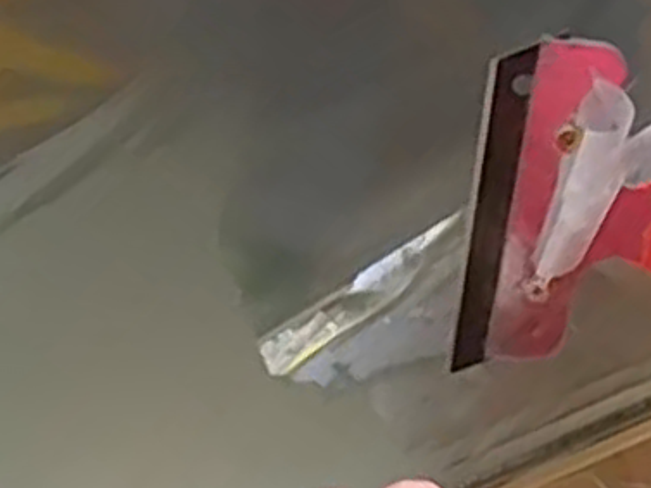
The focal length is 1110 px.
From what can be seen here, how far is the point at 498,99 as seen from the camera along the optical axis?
256 mm

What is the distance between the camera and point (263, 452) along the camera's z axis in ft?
3.917

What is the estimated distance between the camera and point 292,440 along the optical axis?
1197mm

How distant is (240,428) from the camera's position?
1.192 metres

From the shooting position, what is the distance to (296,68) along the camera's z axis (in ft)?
3.160

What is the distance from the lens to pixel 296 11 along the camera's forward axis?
936 mm

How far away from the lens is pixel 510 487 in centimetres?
121.8

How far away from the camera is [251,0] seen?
92.1 cm
